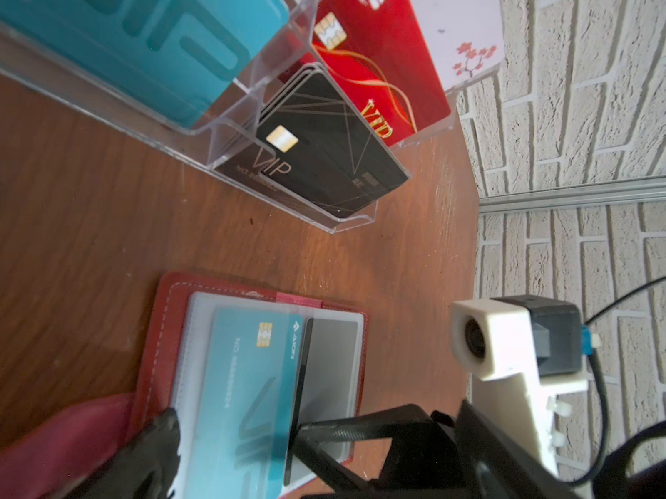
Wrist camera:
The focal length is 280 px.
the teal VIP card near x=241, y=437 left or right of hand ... left
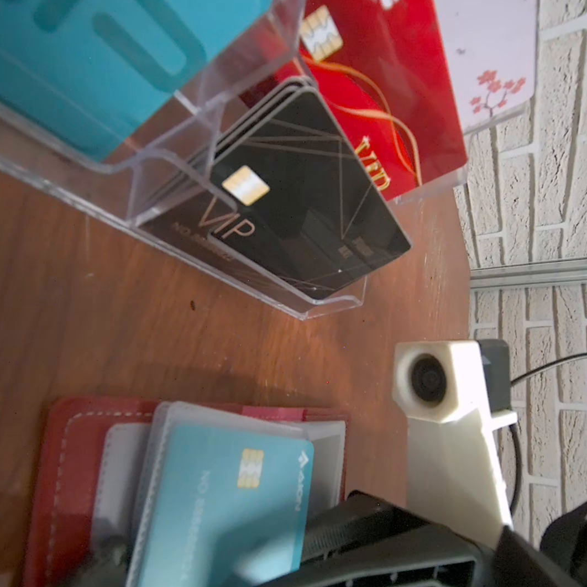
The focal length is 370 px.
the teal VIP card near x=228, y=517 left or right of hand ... left
